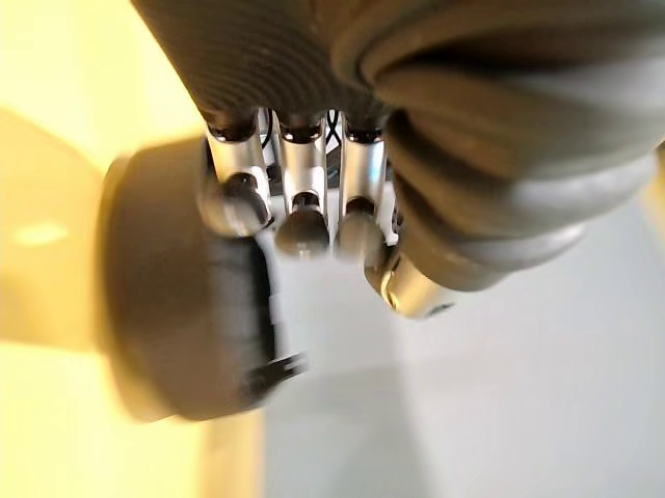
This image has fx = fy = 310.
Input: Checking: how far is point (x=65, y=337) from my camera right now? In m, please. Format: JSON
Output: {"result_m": 0.11}
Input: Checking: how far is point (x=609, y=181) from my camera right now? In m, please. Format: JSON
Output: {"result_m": 0.05}
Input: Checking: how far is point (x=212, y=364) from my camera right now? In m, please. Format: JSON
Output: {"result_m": 0.14}
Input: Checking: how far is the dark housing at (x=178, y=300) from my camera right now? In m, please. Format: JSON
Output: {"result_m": 0.13}
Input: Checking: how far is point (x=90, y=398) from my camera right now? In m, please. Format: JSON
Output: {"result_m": 0.11}
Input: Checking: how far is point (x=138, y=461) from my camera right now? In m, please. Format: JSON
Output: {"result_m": 0.14}
